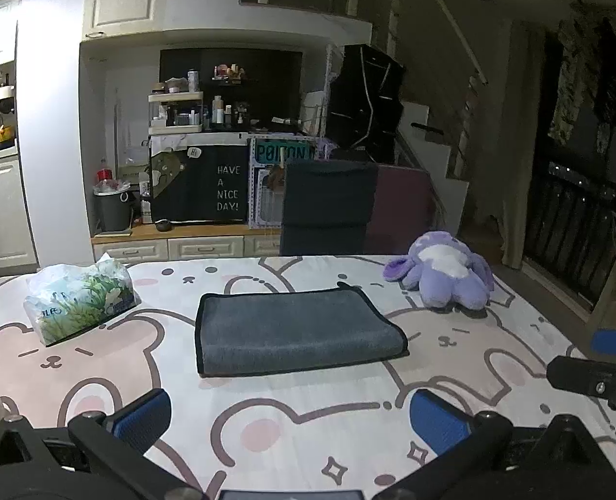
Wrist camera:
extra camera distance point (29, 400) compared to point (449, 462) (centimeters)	27.3
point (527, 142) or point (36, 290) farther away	point (527, 142)
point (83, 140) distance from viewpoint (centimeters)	180.5
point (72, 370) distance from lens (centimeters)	40.6
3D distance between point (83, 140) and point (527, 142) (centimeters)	329.7
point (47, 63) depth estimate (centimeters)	149.0
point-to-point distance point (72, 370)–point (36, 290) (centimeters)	14.7
